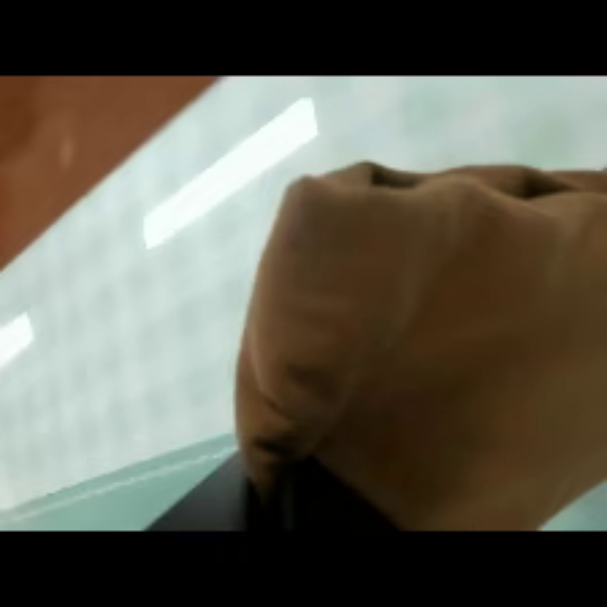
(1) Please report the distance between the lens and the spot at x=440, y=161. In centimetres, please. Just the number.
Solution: 48.8
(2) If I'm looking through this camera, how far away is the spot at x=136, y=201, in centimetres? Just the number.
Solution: 75.3
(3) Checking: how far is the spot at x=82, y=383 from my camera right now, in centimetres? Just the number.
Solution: 82.5
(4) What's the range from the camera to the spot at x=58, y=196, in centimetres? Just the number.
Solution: 87.2
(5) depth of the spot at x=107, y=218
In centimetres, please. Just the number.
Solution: 79.6
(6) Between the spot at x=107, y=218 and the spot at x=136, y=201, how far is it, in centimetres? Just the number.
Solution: 6.4
